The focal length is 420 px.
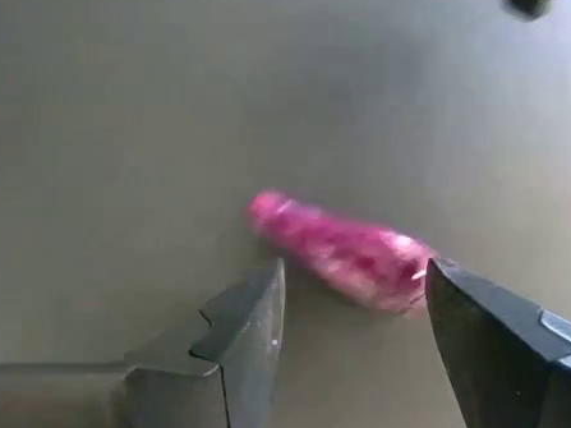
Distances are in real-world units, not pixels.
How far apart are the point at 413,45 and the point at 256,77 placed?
0.185ft

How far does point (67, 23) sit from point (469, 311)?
0.482ft

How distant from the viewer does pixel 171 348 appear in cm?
6.4

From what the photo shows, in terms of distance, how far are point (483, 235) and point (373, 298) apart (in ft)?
0.151

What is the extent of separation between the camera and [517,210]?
13.3cm

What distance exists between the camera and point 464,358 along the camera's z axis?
0.082 m

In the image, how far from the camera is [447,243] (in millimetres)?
131

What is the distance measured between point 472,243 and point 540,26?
3.44 inches

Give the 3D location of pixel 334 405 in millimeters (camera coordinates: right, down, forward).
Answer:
(15, 57, 123)

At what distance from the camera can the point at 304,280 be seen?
0.422 feet

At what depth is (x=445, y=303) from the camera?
0.294 ft

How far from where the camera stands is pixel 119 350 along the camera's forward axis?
0.125m

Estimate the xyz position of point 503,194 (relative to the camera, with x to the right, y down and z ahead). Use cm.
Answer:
(7.4, -0.6, 13.3)

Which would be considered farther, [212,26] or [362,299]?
[212,26]

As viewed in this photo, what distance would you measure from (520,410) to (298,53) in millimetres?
120

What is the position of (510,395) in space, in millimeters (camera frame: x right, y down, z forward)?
(37, 30, 65)

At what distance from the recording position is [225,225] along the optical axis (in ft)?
0.429

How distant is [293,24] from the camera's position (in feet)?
0.464

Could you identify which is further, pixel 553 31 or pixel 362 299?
pixel 553 31

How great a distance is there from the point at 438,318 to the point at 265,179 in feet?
0.221
